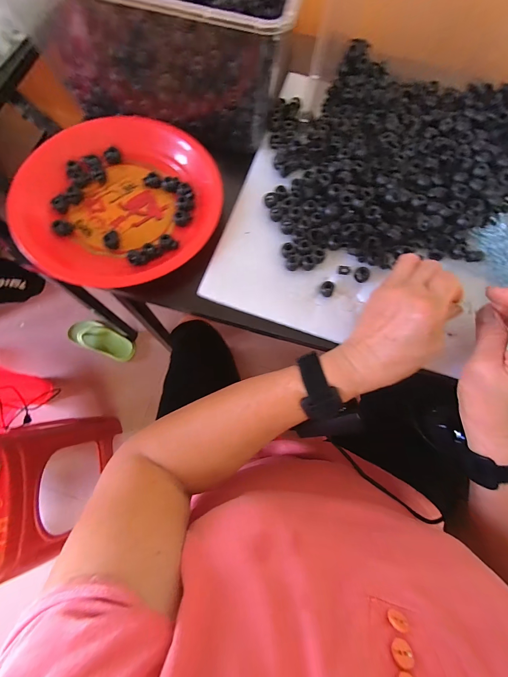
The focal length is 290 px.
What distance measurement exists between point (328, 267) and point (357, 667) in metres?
0.314

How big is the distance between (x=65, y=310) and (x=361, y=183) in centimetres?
119.9

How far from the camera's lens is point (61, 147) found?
0.343 m

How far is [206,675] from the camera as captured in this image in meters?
0.138

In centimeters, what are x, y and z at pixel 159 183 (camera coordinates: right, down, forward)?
(-11.4, -18.9, 35.0)

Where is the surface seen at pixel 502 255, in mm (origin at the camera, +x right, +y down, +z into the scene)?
(286, -95, 333)

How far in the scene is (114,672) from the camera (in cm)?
13.5

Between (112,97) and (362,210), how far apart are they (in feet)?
1.085

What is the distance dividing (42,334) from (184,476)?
1142mm

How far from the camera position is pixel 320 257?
0.327 metres

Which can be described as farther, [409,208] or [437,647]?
[409,208]

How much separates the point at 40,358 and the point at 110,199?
1023mm

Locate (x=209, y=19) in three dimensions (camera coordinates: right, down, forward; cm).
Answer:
(-3.8, -27.1, 24.5)

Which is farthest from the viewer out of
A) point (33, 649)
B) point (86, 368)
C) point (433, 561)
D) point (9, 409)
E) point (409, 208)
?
point (86, 368)

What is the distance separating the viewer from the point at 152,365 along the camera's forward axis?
1.053m

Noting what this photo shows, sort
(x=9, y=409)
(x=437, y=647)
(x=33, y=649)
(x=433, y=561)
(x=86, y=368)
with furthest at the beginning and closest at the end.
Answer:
(x=86, y=368) → (x=9, y=409) → (x=433, y=561) → (x=437, y=647) → (x=33, y=649)

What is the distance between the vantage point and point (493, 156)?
348 mm

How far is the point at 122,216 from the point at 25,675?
14.69 inches

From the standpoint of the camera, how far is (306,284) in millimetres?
329

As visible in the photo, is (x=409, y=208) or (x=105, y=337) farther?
(x=105, y=337)

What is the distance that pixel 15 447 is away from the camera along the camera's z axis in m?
0.587

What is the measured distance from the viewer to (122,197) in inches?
13.90

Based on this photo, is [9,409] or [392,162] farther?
[9,409]
